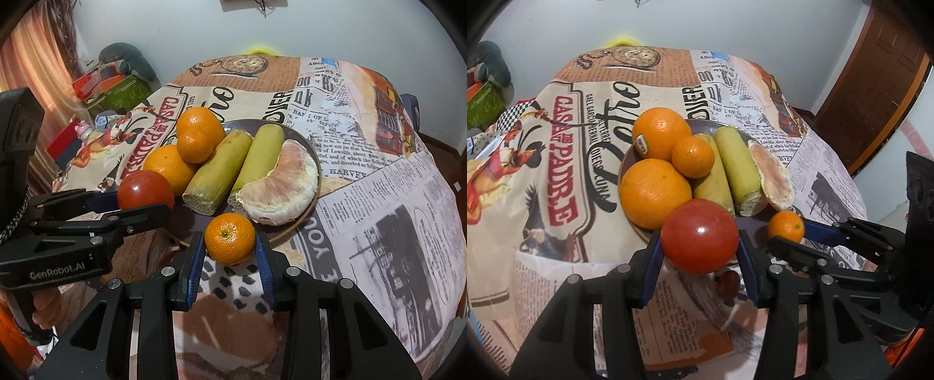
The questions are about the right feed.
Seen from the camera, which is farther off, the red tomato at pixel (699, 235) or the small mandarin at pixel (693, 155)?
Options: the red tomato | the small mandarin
the small mandarin

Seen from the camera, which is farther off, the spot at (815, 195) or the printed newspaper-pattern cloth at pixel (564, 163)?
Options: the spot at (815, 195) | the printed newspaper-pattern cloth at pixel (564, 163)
the spot at (815, 195)

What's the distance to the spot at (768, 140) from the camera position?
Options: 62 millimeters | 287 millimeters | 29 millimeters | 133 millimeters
287 millimeters

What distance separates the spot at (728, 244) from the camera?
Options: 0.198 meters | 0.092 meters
0.092 meters

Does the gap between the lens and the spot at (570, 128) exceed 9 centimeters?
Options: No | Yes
Yes

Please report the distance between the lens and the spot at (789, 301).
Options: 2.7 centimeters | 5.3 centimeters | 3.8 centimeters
5.3 centimeters

